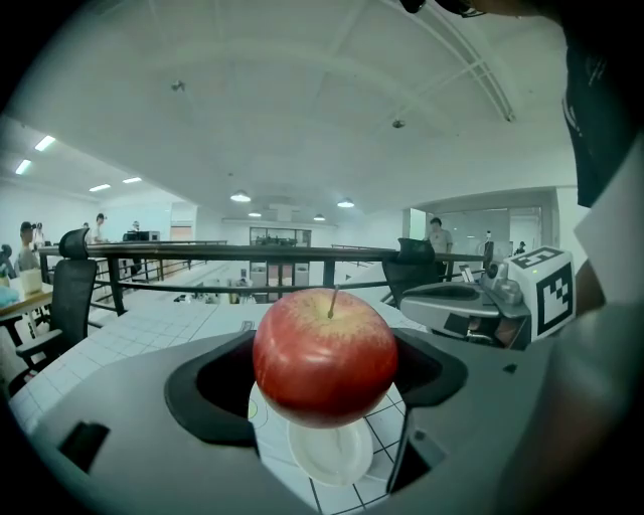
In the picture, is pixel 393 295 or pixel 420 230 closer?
pixel 393 295

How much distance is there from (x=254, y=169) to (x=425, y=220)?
5.50m

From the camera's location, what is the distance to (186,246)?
618 mm

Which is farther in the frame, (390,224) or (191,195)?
(390,224)

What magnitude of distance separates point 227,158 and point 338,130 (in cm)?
274.4

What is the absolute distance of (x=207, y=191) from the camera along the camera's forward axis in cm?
358.1

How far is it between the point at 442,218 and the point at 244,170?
640.3cm

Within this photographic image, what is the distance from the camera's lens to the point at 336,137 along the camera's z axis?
8.883ft

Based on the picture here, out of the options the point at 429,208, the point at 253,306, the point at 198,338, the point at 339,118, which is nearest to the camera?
the point at 198,338

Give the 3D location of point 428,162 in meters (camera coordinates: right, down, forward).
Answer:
(2.292, -2.082, 2.639)

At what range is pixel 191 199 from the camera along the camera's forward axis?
3141 millimetres

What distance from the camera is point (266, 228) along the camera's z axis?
18.424 feet

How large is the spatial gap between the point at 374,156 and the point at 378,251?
11.236 ft

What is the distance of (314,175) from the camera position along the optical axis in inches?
164.50

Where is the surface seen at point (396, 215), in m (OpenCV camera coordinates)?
(2.303, -1.300, 4.438)

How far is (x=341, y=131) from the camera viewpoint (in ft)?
8.31

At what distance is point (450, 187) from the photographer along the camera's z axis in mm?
2563
